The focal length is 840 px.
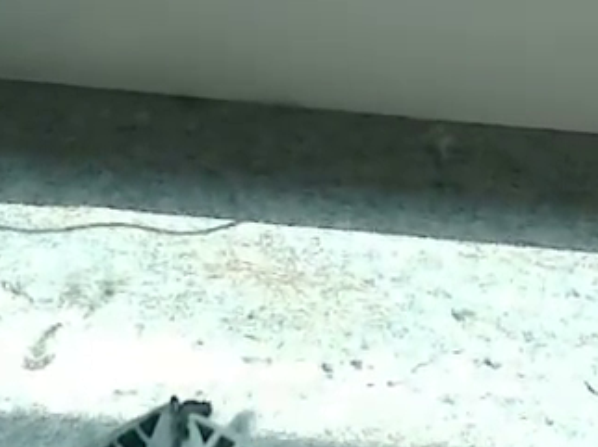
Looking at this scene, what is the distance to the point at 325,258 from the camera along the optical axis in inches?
16.04

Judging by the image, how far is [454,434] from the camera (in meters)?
0.331

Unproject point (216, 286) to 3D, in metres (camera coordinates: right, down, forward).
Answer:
(-0.038, 0.029, 0.381)

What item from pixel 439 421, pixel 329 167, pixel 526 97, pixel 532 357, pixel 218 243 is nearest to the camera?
pixel 439 421

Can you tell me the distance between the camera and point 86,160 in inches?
17.58

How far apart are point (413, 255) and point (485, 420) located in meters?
0.104

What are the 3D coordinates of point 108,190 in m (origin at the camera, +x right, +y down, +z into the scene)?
(-0.098, -0.017, 0.428)

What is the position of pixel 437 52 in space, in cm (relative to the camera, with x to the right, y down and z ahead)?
(7.9, -9.8, 50.6)

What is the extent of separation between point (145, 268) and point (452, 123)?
0.234 metres

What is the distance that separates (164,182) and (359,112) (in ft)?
0.474

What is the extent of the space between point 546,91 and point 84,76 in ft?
0.910

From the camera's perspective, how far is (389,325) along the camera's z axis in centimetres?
37.7

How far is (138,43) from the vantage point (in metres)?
0.496

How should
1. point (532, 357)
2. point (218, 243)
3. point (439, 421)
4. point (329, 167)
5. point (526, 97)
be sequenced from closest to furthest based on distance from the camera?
1. point (439, 421)
2. point (532, 357)
3. point (218, 243)
4. point (329, 167)
5. point (526, 97)

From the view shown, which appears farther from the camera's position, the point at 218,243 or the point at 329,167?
the point at 329,167

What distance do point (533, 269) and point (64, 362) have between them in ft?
0.761

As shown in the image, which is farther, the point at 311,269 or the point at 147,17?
the point at 147,17

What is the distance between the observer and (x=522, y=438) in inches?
13.17

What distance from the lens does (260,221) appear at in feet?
1.394

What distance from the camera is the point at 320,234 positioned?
42.3 centimetres

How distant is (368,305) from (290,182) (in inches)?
3.94

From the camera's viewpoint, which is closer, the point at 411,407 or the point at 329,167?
the point at 411,407

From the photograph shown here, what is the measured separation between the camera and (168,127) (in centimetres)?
48.4
